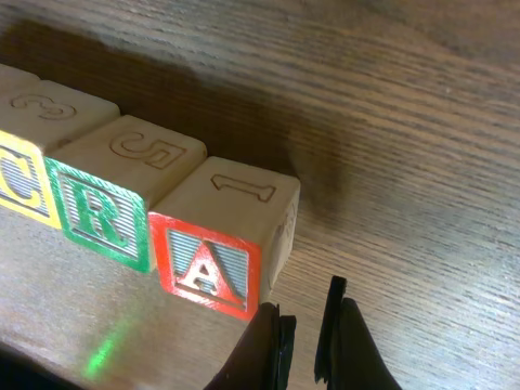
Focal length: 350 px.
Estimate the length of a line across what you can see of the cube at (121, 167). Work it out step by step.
Real size ≈ 4.0 cm
Endpoints: (85, 245), (143, 120)
Size in pixels = √((143 - 85)² + (245 - 120)²) = 138 px
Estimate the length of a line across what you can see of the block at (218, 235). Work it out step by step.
Real size ≈ 4.0 cm
Endpoints: (199, 302), (239, 164)
Size in pixels = √((239 - 199)² + (302 - 164)²) = 144 px
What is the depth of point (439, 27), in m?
0.07
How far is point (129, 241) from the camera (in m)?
0.09
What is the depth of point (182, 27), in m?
0.09
